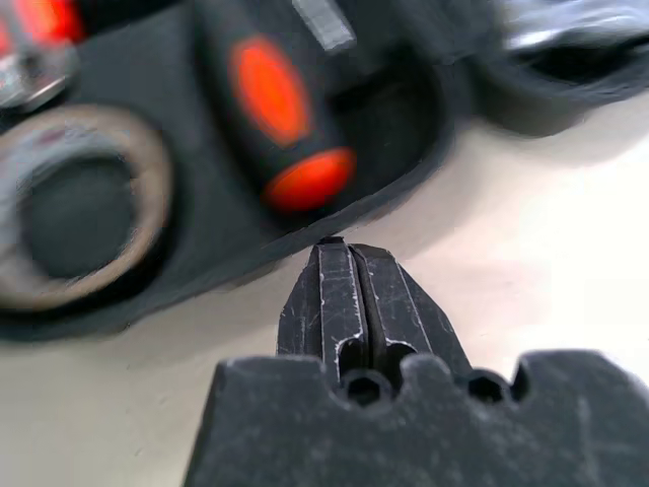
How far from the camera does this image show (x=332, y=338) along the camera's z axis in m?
0.07

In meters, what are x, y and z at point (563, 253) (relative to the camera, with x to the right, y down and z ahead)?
(0.077, 0.004, 0.128)

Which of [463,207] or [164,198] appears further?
[463,207]

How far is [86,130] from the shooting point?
0.11 meters

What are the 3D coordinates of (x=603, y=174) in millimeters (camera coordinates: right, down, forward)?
(95, -23, 135)

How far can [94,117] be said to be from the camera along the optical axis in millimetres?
111

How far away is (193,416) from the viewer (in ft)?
0.36

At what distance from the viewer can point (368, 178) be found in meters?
0.12

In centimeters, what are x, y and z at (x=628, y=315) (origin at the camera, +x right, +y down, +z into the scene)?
(9.5, 2.3, 12.4)

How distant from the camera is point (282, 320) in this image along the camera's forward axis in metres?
0.07

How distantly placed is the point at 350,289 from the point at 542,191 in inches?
3.62

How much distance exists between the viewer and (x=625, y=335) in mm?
122

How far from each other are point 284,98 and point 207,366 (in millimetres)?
78

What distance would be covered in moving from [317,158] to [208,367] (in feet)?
0.22

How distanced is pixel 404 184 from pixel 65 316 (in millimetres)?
92

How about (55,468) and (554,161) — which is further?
(554,161)

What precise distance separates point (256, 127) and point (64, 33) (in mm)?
73

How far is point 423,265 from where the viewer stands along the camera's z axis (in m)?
0.13

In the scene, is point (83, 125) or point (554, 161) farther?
point (554, 161)

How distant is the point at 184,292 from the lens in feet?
0.32

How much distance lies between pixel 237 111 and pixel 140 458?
9.8 centimetres
